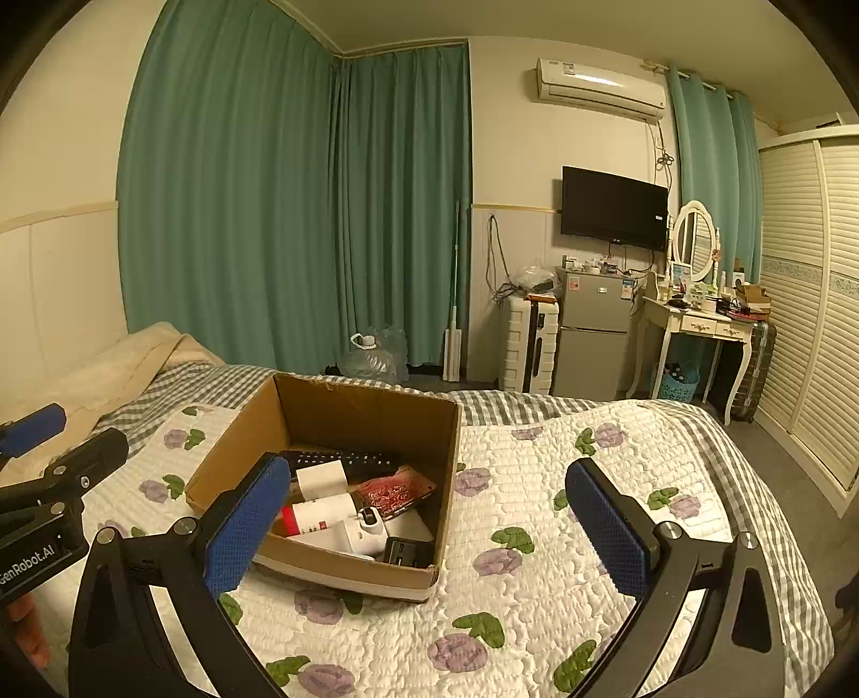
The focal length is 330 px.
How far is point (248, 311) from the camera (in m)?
1.381
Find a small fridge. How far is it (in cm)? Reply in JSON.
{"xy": [597, 301], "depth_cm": 157.0}
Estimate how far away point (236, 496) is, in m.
0.076
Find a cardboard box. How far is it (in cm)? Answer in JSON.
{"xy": [290, 413], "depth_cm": 38.0}
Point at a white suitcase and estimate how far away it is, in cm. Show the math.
Pixel: (529, 326)
Endpoints: (501, 343), (556, 348)
Apparent size = √((556 - 501)² + (348 - 343)²) = 55 px
Physical size ≈ 29.8 cm
Distance = focal length × physical size / apparent size = 330 × 29.8 / 55 = 178.8 cm
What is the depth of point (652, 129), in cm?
143.2
